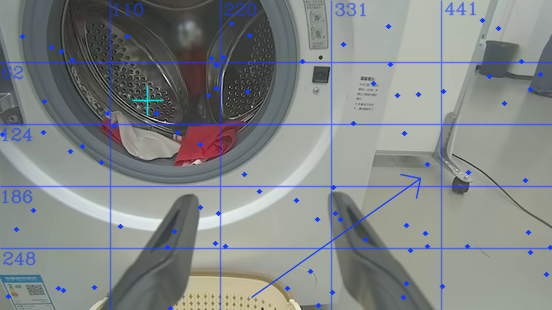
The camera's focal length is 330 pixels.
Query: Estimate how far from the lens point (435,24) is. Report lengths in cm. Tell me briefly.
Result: 110.8cm, roughly.
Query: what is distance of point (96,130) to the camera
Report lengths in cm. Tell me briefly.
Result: 46.4cm, roughly.
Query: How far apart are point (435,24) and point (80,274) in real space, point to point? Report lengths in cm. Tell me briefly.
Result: Approximately 120.1cm.
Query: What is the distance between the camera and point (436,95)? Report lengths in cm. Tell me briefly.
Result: Estimated at 123.1cm.
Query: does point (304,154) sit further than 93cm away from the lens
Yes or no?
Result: no
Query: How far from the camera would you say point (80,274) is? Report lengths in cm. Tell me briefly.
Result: Looks like 52.7cm.
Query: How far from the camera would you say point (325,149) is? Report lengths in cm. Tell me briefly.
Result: I'd estimate 50.8cm.
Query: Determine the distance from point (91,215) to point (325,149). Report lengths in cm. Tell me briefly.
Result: Best guess: 36.8cm.
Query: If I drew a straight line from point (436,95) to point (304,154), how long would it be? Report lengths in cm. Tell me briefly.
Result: Somewhere around 92.1cm.
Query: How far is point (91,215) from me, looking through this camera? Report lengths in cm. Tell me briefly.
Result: The camera is 48.0cm from point (91,215).
